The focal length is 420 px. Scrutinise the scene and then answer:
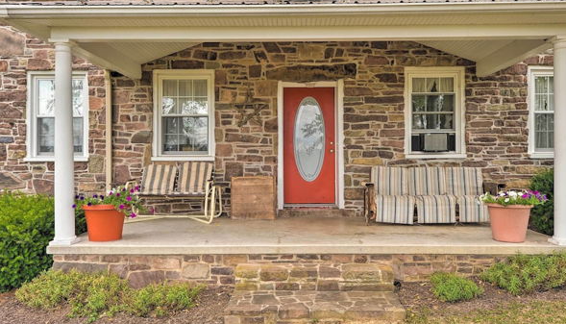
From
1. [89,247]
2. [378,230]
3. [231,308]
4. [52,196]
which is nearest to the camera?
[231,308]

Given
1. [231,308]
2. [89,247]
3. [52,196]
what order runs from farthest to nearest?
[52,196] → [89,247] → [231,308]

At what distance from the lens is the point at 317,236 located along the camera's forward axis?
483 cm

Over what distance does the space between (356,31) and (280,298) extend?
9.40 ft

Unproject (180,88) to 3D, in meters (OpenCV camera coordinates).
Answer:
(-1.61, -1.15, 6.62)

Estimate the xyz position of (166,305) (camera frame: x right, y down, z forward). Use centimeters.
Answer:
(-110, 136, 403)

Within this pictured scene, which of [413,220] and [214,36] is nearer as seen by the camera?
[214,36]

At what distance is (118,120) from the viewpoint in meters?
6.57

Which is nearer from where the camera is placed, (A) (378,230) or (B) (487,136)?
(A) (378,230)

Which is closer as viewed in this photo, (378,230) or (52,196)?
(378,230)

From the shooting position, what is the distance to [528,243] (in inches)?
174

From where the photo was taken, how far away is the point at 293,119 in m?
6.61

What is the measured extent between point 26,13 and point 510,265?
5.51 meters

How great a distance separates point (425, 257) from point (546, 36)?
2693mm

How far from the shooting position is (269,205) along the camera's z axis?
607 cm

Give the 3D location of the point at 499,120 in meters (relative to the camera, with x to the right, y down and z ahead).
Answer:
(3.36, -0.64, 6.32)

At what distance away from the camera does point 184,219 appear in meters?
6.09

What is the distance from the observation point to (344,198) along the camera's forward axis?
6412 millimetres

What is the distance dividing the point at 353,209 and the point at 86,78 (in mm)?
4621

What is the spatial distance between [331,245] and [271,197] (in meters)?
1.86

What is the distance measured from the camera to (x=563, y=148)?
4.36 m

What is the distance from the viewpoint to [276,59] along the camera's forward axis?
21.2 ft

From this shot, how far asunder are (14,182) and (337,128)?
506cm
